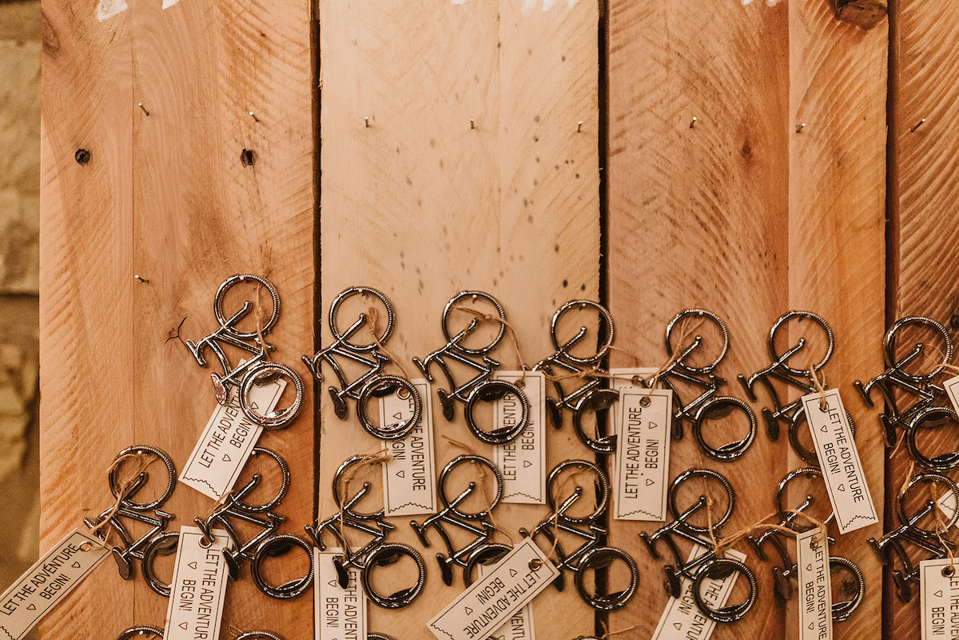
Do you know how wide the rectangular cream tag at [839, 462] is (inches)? 0.7 inches.
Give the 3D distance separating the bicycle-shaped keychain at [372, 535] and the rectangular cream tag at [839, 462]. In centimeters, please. 21.9 centimeters.
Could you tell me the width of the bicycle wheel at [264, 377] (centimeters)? 3.1 centimeters.
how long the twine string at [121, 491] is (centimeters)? 4.7 centimeters.
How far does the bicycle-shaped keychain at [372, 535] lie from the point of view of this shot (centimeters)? 35.1 centimeters.
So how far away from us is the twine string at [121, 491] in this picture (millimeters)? 354 millimeters.
